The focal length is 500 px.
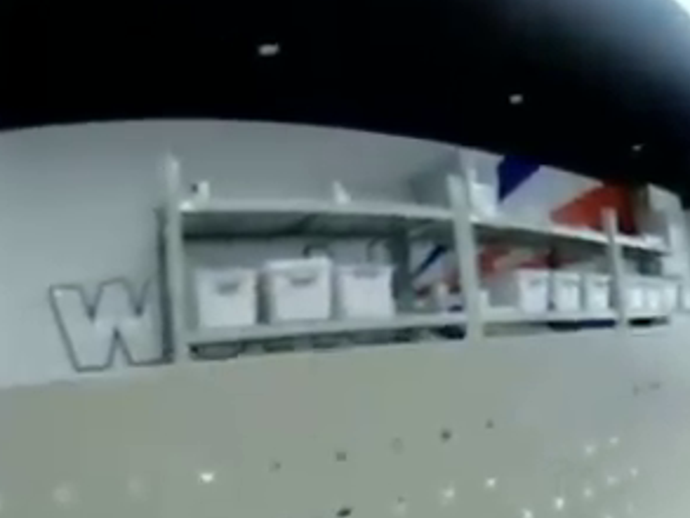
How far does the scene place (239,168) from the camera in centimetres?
288.7

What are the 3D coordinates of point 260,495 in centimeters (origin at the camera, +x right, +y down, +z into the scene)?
(-3.1, 8.5, 16.5)

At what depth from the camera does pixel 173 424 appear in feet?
0.519

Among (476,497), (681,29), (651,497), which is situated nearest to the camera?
(476,497)

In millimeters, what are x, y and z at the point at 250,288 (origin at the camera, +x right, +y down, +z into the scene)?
(-399, 120, 2107)

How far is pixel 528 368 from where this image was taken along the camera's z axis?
0.763ft

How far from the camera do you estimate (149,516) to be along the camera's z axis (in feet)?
0.481

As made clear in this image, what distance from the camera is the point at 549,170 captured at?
4095mm

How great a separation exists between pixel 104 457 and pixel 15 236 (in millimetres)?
2687

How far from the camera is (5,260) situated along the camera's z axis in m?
2.202

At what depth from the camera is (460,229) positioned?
2.668 meters

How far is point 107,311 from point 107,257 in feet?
0.958

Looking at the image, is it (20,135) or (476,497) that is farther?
(20,135)

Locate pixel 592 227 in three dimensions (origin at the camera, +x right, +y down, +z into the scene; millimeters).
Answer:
(2207, -389, 4145)

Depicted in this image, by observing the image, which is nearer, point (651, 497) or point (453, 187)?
point (651, 497)

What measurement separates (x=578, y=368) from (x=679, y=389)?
13.4 cm

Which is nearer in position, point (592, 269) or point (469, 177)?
point (469, 177)

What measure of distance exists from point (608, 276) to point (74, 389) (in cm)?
364.9

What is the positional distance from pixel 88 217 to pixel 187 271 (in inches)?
25.58

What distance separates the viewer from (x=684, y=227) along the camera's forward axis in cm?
413.7

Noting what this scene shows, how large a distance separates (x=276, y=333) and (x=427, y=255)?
152.1cm

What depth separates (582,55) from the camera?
8.960 ft

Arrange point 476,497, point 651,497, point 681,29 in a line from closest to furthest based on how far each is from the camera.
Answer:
point 476,497 < point 651,497 < point 681,29
